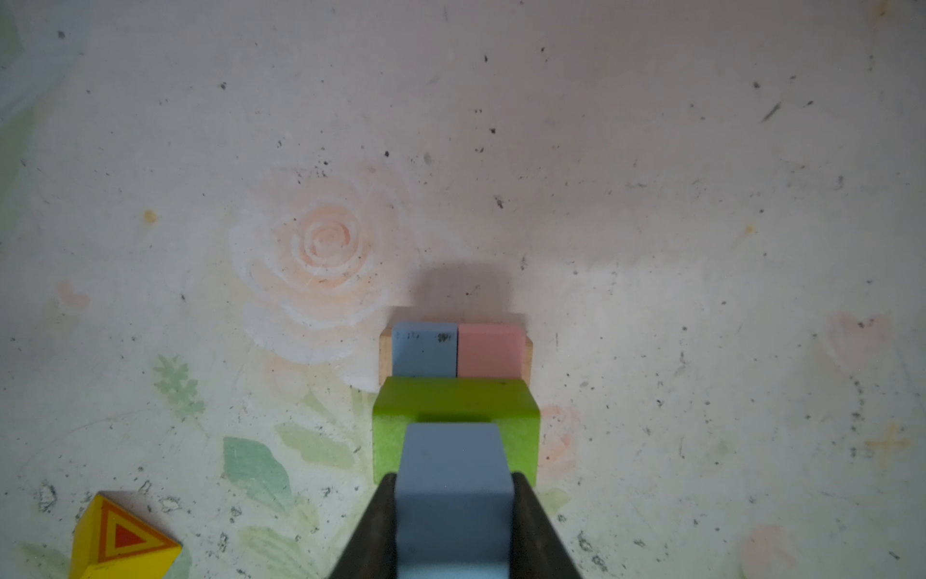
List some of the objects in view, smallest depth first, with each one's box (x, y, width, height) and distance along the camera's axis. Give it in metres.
1. green block: [372, 376, 168, 109]; 0.121 m
2. blue block: [392, 322, 66, 56]; 0.141 m
3. pink block: [457, 324, 69, 55]; 0.142 m
4. wooden block: [379, 327, 14, 60]; 0.155 m
5. yellow triangular block: [68, 495, 113, 84]; 0.172 m

